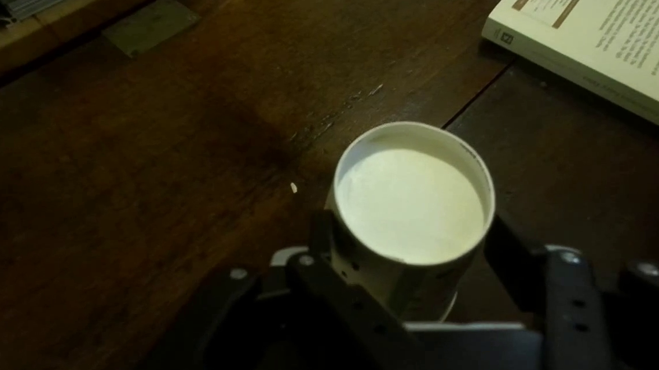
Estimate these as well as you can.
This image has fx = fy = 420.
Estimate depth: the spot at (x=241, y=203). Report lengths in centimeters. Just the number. 28.4
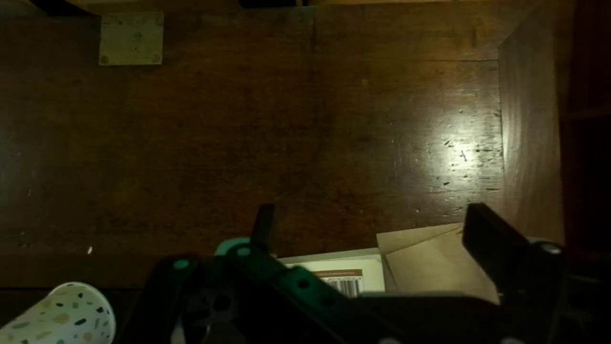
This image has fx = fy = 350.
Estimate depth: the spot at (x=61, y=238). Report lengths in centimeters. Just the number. 41.2
